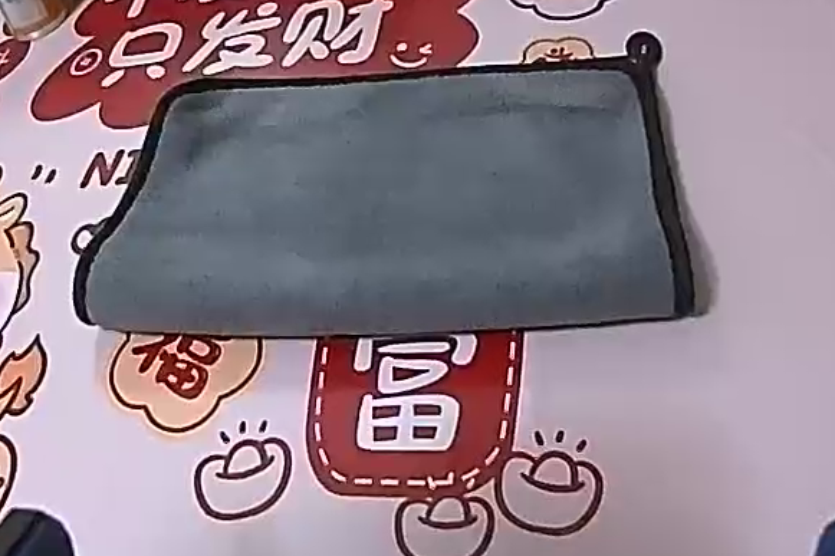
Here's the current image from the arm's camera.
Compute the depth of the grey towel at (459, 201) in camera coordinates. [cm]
About 43.9 cm
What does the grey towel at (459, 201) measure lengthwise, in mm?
About 302 mm
